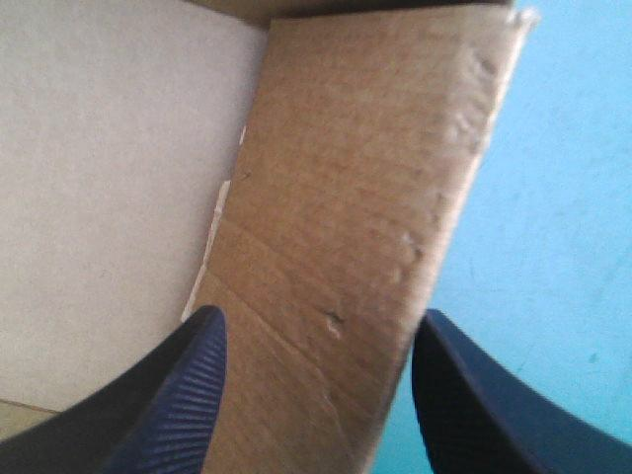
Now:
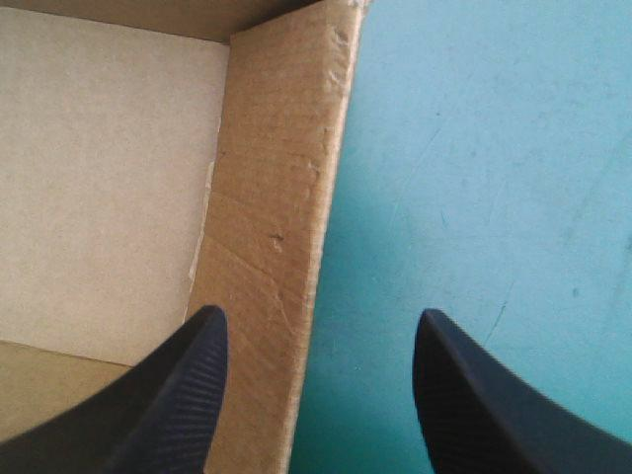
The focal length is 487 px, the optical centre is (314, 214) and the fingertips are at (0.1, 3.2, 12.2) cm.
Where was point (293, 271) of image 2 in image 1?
[358, 372]
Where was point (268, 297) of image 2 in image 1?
[311, 393]
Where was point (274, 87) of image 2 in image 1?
[347, 111]
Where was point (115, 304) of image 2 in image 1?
[66, 340]
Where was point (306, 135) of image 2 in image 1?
[403, 195]
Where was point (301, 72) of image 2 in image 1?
[403, 103]
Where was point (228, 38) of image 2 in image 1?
[265, 20]
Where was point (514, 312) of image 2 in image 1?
[530, 375]
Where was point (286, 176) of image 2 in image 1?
[360, 240]
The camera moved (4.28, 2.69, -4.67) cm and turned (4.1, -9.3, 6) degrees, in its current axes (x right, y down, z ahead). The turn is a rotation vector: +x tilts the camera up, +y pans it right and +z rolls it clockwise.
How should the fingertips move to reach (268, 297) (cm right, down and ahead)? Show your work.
In image 1: (311, 393)
Lens distortion: small
With the camera's turn undone = (311, 393) rotated by (-4.1, 9.3, -6) degrees = (413, 432)
Parallax in x = 413 - 268 = 145 px
Pixels from centre = 413 - 314 = 99 px
Depth = (focal length × move right - pixels from centre × move ahead) / parallax = (487 × 4.28 - 99 × (-4.67)) / 145 = (2084.36 - (-462.33)) / 145 = 2546.69 / 145 = 17.6 cm
Right of the camera = (x - centre x) × depth / focal length = (268 - 314) × 17.6 / 487 = -1.7 cm
Down from the camera = (y - centre y) × depth / focal length = (297 - 214) × 17.6 / 487 = 3.0 cm
Offset = (right, down, depth) - fingertips = (-1.7, 3.0, 17.6) - (0.1, 3.2, 12.2) = (-1.8, -0.2, 5.4) cm
If I closed now, would that point be between the fingertips? no
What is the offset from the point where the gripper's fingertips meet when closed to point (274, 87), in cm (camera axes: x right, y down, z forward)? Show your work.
In image 1: (347, 111)
Lens distortion: small
With the camera's turn undone = (347, 111) rotated by (-4.1, 9.3, -6) degrees = (418, 138)
Parallax in x = 418 - 274 = 144 px
Pixels from centre = 418 - 314 = 104 px
Depth = (focal length × move right - pixels from centre × move ahead) / parallax = (487 × 4.28 - 104 × (-4.67)) / 144 = (2084.36 - (-485.68)) / 144 = 2570.04 / 144 = 17.8 cm
Right of the camera = (x - centre x) × depth / focal length = (274 - 314) × 17.8 / 487 = -1.5 cm
Down from the camera = (y - centre y) × depth / focal length = (87 - 214) × 17.8 / 487 = -4.6 cm
Offset = (right, down, depth) - fingertips = (-1.5, -4.6, 17.8) - (0.1, 3.2, 12.2) = (-1.6, -7.8, 5.6) cm
If I closed now, would that point be between the fingertips? no
